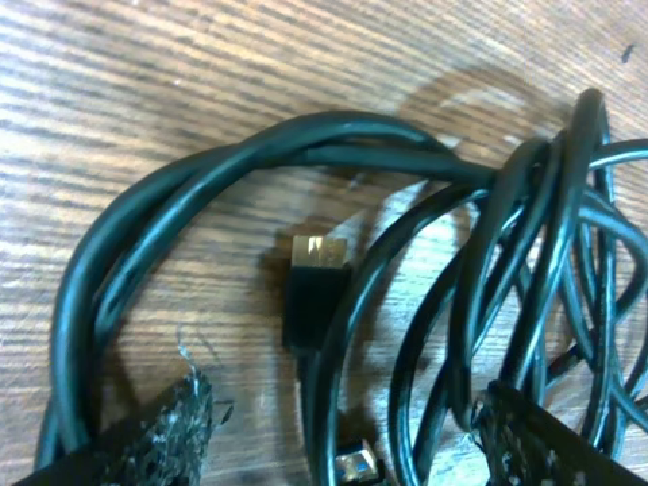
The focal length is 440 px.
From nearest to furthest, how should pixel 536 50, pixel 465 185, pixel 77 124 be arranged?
pixel 77 124, pixel 465 185, pixel 536 50

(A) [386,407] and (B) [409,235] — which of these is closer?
(B) [409,235]

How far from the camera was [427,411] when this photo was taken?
0.112 m

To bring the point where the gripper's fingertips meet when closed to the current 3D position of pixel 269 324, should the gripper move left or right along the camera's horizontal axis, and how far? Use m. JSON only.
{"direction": "left", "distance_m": 0.018}

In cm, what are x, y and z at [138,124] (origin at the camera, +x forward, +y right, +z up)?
(8.3, -3.4, 2.2)

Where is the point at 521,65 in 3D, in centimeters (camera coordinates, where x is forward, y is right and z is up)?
(12.1, 5.7, 5.1)

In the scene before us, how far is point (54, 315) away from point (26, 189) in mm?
22

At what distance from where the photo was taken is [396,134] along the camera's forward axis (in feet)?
0.315

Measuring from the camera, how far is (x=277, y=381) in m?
0.108

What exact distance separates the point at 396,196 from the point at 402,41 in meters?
0.037

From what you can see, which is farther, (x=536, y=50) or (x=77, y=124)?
(x=536, y=50)

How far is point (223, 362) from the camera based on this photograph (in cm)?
10.1

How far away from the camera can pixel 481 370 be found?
14.2 centimetres

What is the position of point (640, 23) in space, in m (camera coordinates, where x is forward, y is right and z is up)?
(0.141, 0.108, 0.075)

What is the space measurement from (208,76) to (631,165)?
154mm

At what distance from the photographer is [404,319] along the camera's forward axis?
0.122 metres

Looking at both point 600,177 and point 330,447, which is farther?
point 600,177

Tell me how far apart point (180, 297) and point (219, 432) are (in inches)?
1.38

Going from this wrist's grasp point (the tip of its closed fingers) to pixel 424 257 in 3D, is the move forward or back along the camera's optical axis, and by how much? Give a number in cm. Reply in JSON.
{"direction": "forward", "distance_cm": 2.5}

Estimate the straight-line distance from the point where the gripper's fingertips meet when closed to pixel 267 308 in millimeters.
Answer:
27

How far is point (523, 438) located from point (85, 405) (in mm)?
79

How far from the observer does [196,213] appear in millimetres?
83

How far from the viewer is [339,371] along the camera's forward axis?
3.83 inches

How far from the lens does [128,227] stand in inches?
3.11

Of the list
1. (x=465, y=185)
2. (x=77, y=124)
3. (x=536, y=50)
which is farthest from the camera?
(x=536, y=50)

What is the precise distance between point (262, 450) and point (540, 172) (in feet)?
0.309

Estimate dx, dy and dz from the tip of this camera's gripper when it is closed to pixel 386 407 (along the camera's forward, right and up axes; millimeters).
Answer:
(31, 13, -14)
